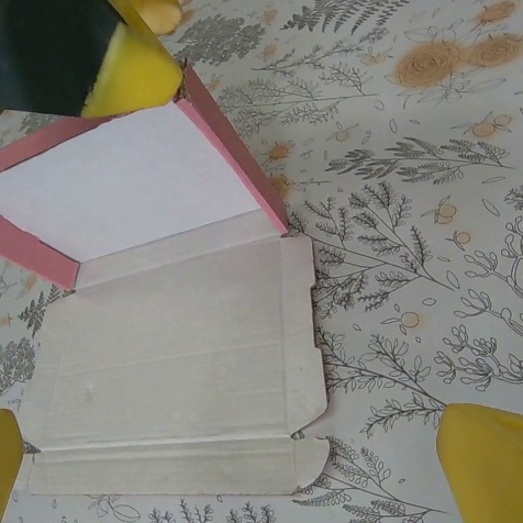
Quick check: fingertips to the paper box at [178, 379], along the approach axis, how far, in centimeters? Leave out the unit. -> 15.2
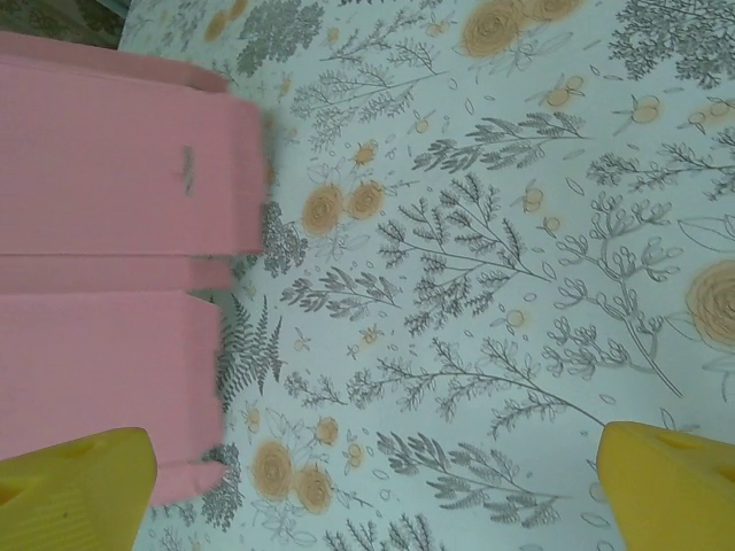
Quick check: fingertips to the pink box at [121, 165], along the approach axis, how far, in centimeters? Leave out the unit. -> 25.4
